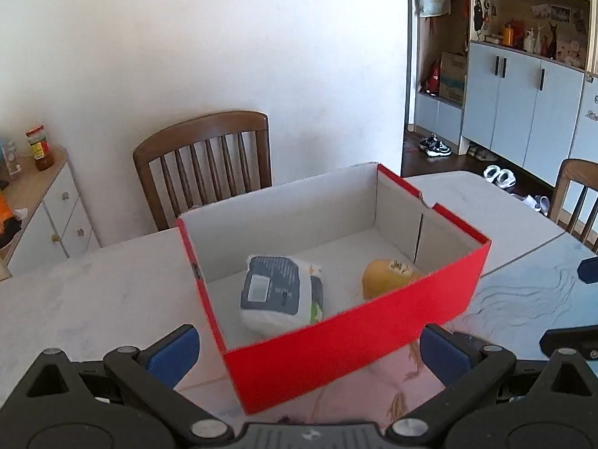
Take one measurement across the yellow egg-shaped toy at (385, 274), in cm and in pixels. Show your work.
Physical size: about 5.8 cm
Edge pixels: (362, 284), (408, 265)
Size in pixels = sqrt((408 - 362)^2 + (284 - 265)^2) = 50 px
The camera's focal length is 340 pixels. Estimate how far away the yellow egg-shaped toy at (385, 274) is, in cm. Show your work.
Depth = focal length * physical size / size in pixels = 340 * 5.8 / 50 = 39.4 cm
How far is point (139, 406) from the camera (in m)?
0.068
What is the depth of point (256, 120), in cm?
105.2
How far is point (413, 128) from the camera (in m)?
3.028
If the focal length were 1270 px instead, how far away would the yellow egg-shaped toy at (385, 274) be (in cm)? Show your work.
Depth = focal length * physical size / size in pixels = 1270 * 5.8 / 50 = 147.3 cm
